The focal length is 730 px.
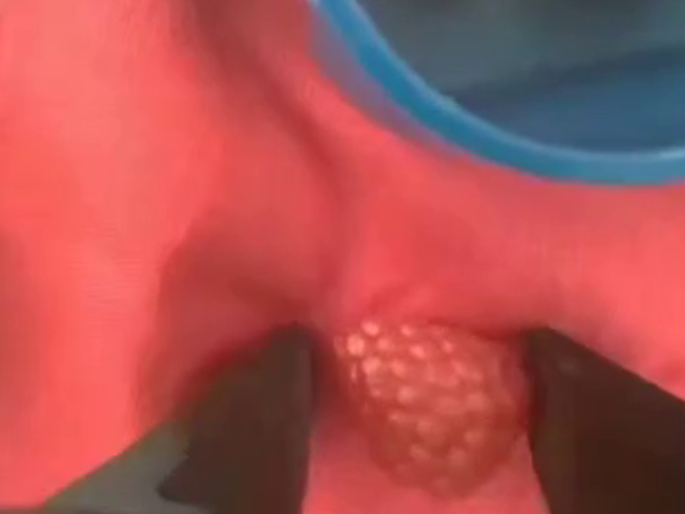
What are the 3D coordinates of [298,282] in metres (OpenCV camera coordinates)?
(-0.006, 0.004, 0.106)

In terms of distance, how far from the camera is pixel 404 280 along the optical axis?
108mm

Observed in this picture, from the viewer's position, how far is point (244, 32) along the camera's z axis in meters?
0.10

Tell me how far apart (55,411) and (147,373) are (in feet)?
0.05

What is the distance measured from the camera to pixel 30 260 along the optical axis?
101 mm

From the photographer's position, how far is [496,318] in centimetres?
11.0

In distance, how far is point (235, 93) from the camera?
0.10 meters

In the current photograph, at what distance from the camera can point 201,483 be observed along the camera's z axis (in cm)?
6.6

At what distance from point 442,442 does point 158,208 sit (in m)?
0.05

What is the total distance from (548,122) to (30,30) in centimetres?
7.3

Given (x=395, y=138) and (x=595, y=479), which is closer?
(x=595, y=479)

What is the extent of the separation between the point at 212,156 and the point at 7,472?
55 mm

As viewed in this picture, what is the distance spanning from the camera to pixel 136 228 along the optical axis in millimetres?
102

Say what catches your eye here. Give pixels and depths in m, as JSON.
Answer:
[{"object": "red raspberry", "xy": [429, 397], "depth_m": 0.101}]

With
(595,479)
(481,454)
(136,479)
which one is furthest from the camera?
(481,454)

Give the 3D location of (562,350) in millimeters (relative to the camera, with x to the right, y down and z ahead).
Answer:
(29, 12, 96)

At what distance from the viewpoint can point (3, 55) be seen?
97 millimetres
